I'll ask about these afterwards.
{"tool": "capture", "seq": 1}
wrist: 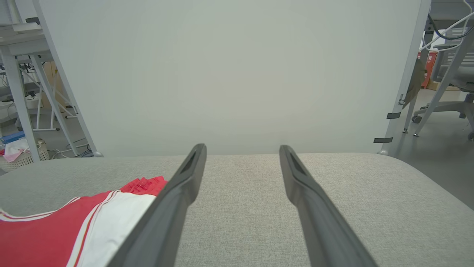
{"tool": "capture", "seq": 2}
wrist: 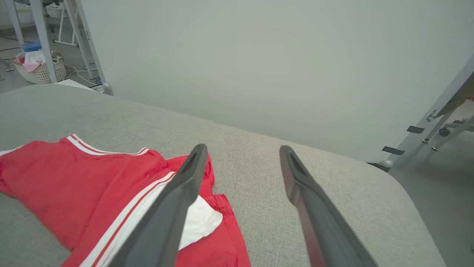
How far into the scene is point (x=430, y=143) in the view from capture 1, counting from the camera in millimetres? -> Looking through the camera, point (x=430, y=143) in the view from capture 1 is about 1205 millimeters away.
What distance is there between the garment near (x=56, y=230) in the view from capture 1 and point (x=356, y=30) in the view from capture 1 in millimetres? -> The direct distance between the garment near (x=56, y=230) in the view from capture 1 and point (x=356, y=30) in the view from capture 1 works out to 789 millimeters.
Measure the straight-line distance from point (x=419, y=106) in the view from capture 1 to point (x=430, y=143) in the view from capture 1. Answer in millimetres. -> The Euclidean distance from point (x=419, y=106) in the view from capture 1 to point (x=430, y=143) in the view from capture 1 measures 883 millimeters.
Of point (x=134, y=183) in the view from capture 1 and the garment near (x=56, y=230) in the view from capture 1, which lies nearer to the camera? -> For point (x=134, y=183) in the view from capture 1 versus the garment near (x=56, y=230) in the view from capture 1, closer to the camera is the garment near (x=56, y=230) in the view from capture 1.
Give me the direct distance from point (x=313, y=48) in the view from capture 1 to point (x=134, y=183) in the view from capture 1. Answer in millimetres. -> From point (x=313, y=48) in the view from capture 1 to point (x=134, y=183) in the view from capture 1 it is 586 millimeters.
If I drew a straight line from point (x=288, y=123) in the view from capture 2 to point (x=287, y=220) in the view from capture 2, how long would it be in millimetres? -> The real-world distance between point (x=288, y=123) in the view from capture 2 and point (x=287, y=220) in the view from capture 2 is approximately 428 millimeters.
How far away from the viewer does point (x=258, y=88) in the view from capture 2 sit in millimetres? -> Measured from the camera, point (x=258, y=88) in the view from capture 2 is 607 millimeters away.
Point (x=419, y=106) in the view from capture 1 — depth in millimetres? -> Measured from the camera, point (x=419, y=106) in the view from capture 1 is 1806 millimeters away.
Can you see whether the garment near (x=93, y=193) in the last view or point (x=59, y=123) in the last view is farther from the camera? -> Comparing the garment near (x=93, y=193) in the last view with point (x=59, y=123) in the last view, the object at greater depth is point (x=59, y=123) in the last view.
